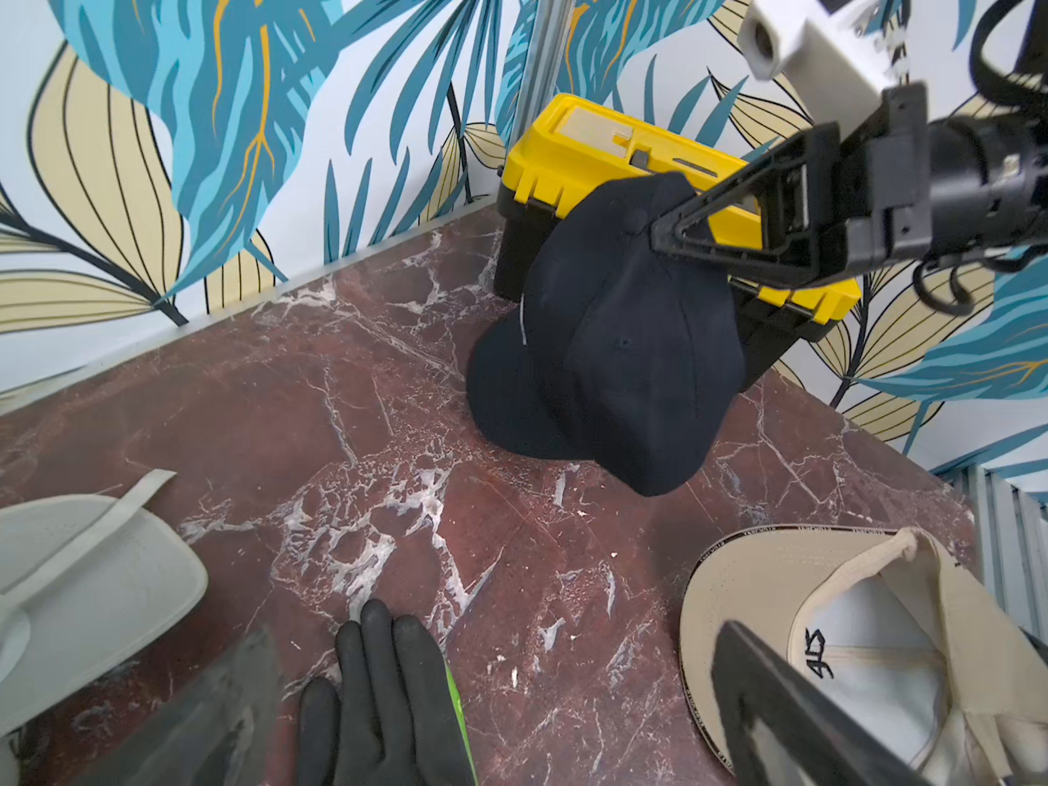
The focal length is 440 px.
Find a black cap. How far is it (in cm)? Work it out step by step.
Position in the image: (608, 372)
Edge pixels: (527, 278), (740, 385)
Apparent size = √((740 − 527)² + (385 − 278)²) = 238 px
Actual size ≈ 14.2 cm
Distance from the camera = focal length × actual size ÷ apparent size = 440 × 14.2 ÷ 238 = 26.3 cm
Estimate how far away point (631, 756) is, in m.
0.286
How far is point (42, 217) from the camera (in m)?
0.315
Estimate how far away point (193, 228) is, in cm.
40.0
